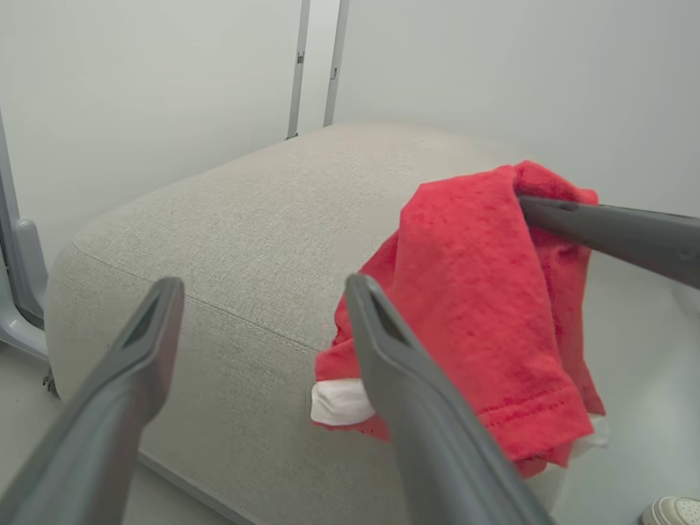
### If I'm looking through this camera, how far away is the seat located at (244, 235)?
45.2 centimeters

### I'd like to know how much farther the point at (545, 137) is than the point at (563, 368) from where the camera is.
108.4 centimeters

### Find the depth of the point at (662, 434).
83.1 centimeters

### What's the distance to the point at (82, 248) from the camera position?
43.9 centimeters

